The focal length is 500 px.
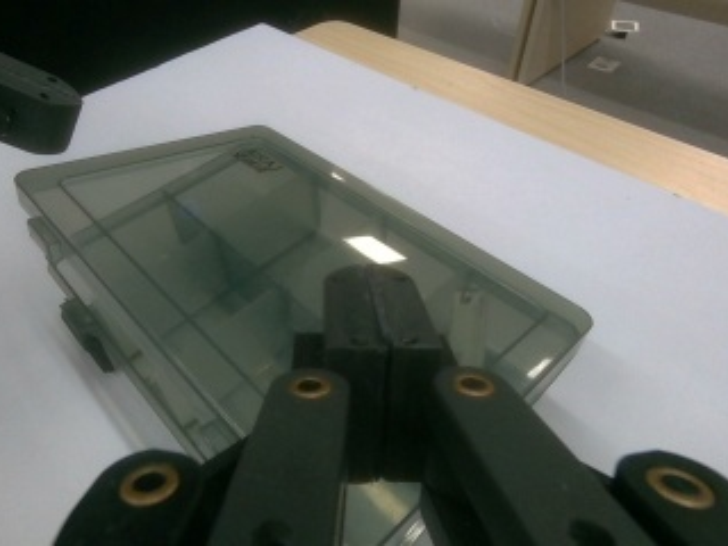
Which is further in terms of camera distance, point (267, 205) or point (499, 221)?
point (499, 221)

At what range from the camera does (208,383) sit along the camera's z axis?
179 millimetres

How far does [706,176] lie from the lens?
0.359 meters

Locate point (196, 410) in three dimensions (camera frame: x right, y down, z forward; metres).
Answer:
(-0.061, 0.050, 0.175)

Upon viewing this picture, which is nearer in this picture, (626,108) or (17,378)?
(17,378)

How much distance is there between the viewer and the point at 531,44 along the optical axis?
5.353ft

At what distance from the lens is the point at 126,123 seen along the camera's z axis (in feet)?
1.187

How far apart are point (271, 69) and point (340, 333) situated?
399 mm

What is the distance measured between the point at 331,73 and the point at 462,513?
407mm

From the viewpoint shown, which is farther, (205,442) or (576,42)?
(576,42)

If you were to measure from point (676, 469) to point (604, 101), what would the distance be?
1.890m

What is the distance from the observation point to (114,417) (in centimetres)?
20.6

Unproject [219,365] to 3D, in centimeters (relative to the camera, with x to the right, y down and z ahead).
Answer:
(-5.5, 3.5, 18.5)

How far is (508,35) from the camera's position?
6.678 ft

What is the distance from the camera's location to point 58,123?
0.506 ft

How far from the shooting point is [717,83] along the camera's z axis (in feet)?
5.829

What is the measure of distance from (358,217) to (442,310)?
68 millimetres

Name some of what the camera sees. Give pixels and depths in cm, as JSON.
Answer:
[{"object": "lid", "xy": [214, 240], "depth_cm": 22.9}]
